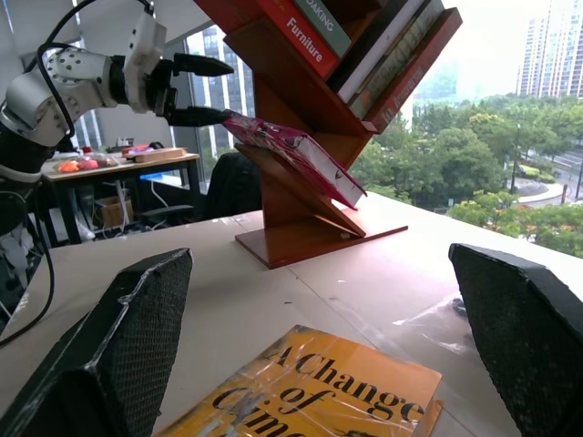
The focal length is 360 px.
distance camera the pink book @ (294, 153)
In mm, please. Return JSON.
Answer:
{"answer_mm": 476}
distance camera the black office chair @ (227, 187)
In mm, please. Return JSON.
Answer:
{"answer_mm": 1036}
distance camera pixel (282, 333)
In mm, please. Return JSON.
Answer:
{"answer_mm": 401}
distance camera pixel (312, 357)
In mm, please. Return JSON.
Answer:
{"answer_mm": 336}
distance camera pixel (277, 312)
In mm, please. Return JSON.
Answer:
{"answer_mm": 446}
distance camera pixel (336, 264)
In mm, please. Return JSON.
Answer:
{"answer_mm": 565}
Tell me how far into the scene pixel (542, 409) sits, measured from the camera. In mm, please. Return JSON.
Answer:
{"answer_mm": 65}
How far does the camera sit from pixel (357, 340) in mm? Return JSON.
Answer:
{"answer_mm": 382}
